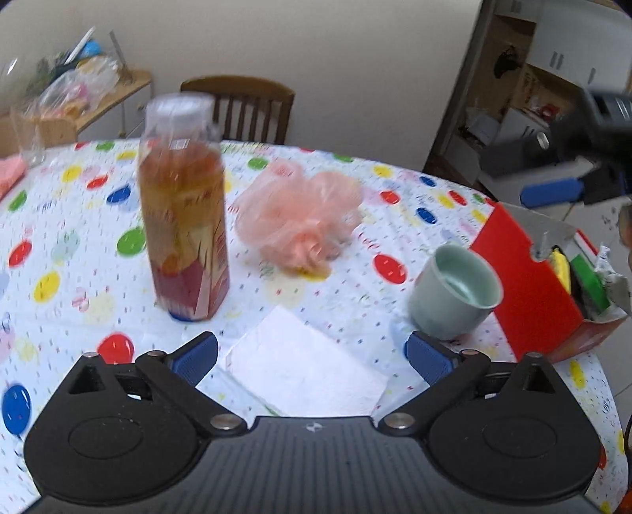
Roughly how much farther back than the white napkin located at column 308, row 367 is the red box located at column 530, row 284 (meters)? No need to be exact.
Roughly 0.04 metres.

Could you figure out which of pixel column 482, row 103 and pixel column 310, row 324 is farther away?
Pixel column 482, row 103.

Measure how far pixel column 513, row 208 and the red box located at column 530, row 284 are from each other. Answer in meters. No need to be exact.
Roughly 0.13 metres.

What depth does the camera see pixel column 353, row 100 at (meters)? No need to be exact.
Roughly 1.08 metres.

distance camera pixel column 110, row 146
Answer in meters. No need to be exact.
Roughly 0.45 metres.

